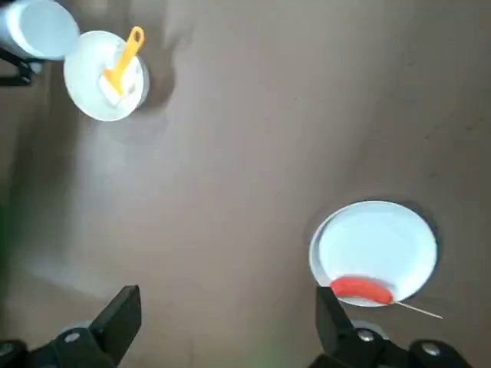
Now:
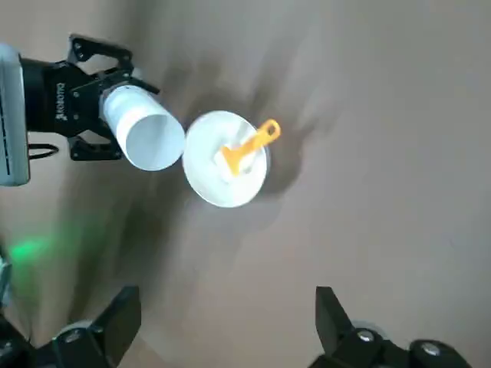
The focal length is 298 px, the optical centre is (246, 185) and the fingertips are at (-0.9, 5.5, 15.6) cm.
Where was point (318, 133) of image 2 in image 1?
[184, 42]
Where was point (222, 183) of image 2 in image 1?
[110, 107]
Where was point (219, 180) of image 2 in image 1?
[107, 105]
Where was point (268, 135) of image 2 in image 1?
[136, 42]
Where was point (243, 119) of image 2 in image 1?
[115, 37]
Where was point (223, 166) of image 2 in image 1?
[109, 90]
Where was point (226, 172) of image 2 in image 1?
[113, 95]
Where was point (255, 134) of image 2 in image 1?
[125, 45]
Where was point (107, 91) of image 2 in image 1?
out of view
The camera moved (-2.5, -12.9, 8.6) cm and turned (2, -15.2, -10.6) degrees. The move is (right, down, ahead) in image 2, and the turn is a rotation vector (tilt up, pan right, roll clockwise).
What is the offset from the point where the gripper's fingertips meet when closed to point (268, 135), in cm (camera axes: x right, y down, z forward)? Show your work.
Match in image 1: (136, 42)
Lens distortion: small
Without the rotation = (136, 42) rotated by (-2, 15.2, 10.6) degrees = (245, 51)
Disparity in y = 51 - 135 = -84 px
Pixels from centre = 51 - 185 = -134 px
Depth = (focal length · move down - pixels from centre · move ahead) / disparity = (298 · (-12.9) - (-134) · 8.6) / (-84) = (-3844.2 - (-1152.4)) / (-84) = -2691.8 / (-84) = 32.0 cm
Right of the camera = (x - centre x) · depth / focal length = (268 - 246) · 32.0 / 298 = 2.4 cm
Down from the camera = (y - centre y) · depth / focal length = (135 - 185) · 32.0 / 298 = -5.4 cm
From the fingertips = (right, down, depth) - fingertips = (2.4, -5.4, 32.0) - (-0.9, 5.5, 15.6) = (3.3, -10.9, 16.4) cm
Between the fingers? no
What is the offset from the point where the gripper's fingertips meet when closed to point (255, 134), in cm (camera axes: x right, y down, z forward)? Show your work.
Match in image 1: (125, 45)
Lens distortion: small
Without the rotation = (125, 45) rotated by (-2, 15.2, 10.6) degrees = (235, 54)
Disparity in y = 54 - 134 = -80 px
Pixels from centre = 54 - 185 = -131 px
Depth = (focal length · move down - pixels from centre · move ahead) / disparity = (298 · (-12.9) - (-131) · 8.6) / (-80) = (-3844.2 - (-1126.6)) / (-80) = -2717.6 / (-80) = 34.0 cm
Right of the camera = (x - centre x) · depth / focal length = (255 - 246) · 34.0 / 298 = 1.0 cm
Down from the camera = (y - centre y) · depth / focal length = (134 - 185) · 34.0 / 298 = -5.8 cm
From the fingertips = (right, down, depth) - fingertips = (1.0, -5.8, 34.0) - (-0.9, 5.5, 15.6) = (1.9, -11.3, 18.4) cm
Between the fingers? no
